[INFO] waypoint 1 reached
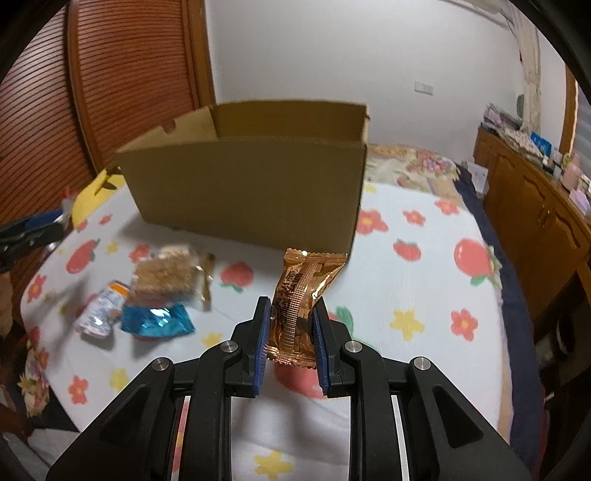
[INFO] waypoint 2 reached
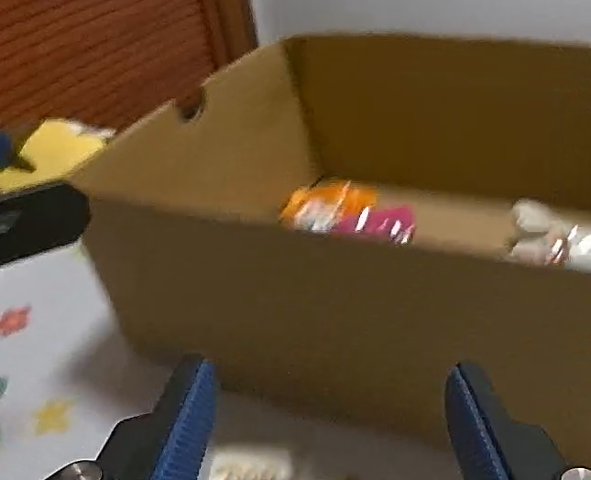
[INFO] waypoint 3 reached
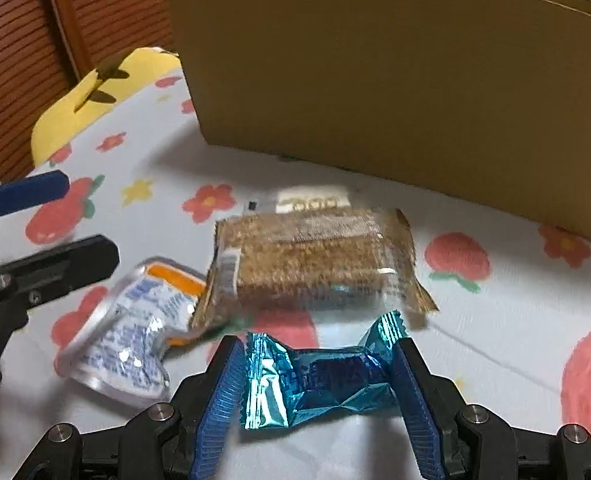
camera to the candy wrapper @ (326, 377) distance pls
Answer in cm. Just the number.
11.7

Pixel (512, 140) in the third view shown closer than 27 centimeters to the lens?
Yes

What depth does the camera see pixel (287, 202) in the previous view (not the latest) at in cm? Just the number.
43.7

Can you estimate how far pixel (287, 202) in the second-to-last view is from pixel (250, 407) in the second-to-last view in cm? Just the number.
19.0

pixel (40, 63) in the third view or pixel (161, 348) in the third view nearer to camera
pixel (161, 348) in the third view

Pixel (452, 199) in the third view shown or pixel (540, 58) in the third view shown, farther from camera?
pixel (452, 199) in the third view shown

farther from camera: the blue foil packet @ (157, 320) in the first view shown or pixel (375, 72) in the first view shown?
pixel (375, 72) in the first view shown

